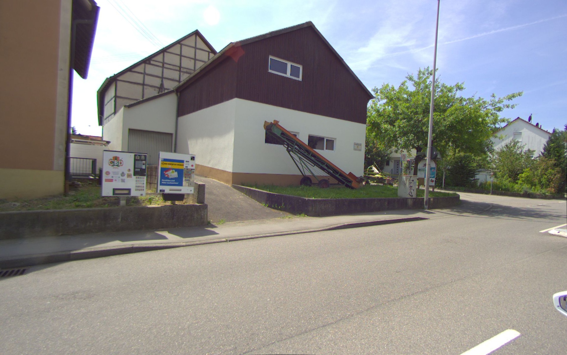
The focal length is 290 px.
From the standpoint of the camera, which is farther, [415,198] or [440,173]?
[440,173]

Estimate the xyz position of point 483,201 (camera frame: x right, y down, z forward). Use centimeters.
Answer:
(1296, 136, 1903)

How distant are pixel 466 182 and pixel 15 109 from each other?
34.9m

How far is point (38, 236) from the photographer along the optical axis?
6078 millimetres

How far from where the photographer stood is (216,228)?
762cm

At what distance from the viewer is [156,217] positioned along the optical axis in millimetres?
7440

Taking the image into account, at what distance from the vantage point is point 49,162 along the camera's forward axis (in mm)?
8799

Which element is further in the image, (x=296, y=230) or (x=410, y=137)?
(x=410, y=137)

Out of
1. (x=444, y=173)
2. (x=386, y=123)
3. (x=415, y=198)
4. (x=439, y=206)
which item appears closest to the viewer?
(x=415, y=198)

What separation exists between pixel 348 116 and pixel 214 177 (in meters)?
8.14

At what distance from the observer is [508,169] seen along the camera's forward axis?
32774 mm

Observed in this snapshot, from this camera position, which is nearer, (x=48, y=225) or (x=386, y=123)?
(x=48, y=225)

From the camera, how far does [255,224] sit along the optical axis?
835 cm

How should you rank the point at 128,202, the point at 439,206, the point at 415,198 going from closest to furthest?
the point at 128,202 < the point at 415,198 < the point at 439,206

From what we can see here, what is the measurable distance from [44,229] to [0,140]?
3988 mm

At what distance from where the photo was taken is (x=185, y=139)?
1692cm

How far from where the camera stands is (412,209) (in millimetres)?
13083

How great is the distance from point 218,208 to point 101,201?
3287mm

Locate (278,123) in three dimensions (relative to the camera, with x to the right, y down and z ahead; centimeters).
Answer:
(-32, -229, 1245)

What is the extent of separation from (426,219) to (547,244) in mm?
4183

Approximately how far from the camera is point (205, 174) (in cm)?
1472

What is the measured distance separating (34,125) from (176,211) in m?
5.12

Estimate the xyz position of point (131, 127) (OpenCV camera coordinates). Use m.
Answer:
(-9.04, -2.96, 17.06)
